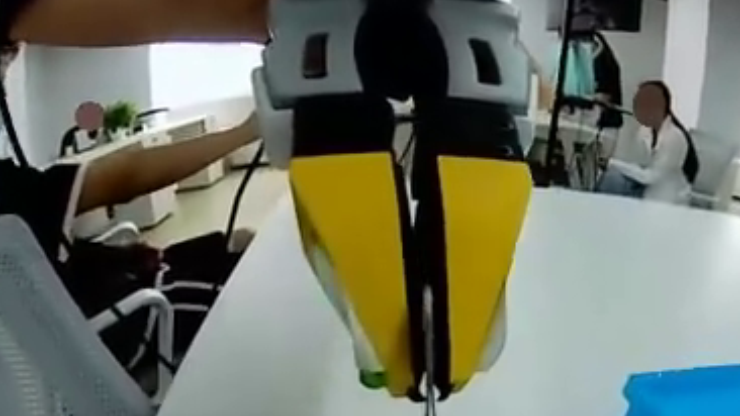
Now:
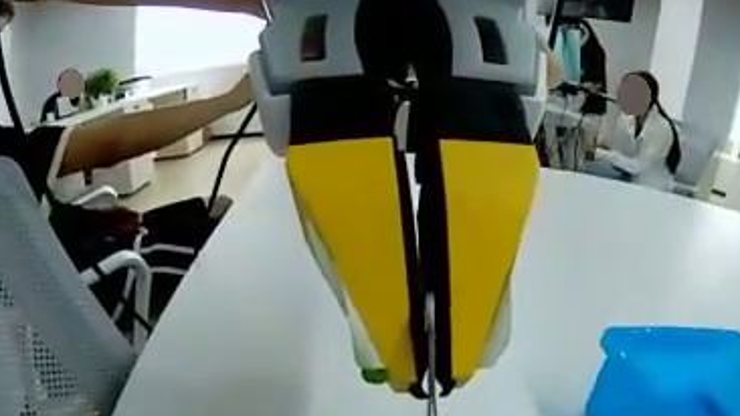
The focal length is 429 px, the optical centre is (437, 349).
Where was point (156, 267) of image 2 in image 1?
[178, 304]
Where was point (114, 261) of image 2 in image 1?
[134, 300]
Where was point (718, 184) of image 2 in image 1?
[738, 190]
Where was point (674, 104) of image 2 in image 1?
[688, 111]
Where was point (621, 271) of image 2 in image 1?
[644, 299]
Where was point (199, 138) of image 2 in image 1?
[219, 168]
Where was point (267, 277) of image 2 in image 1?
[285, 325]
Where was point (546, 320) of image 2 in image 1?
[568, 359]
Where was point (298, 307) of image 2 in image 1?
[316, 357]
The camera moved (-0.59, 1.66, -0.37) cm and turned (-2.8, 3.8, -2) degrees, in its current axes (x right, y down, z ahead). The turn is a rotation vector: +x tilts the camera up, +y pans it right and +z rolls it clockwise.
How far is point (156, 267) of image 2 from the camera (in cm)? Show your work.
In image 1: (178, 304)
Lens distortion: too large to triangulate
Estimated depth ≈ 69.5 cm
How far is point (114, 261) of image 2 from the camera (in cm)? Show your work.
In image 1: (134, 300)
Lens distortion: too large to triangulate
Estimated depth ≈ 54.7 cm
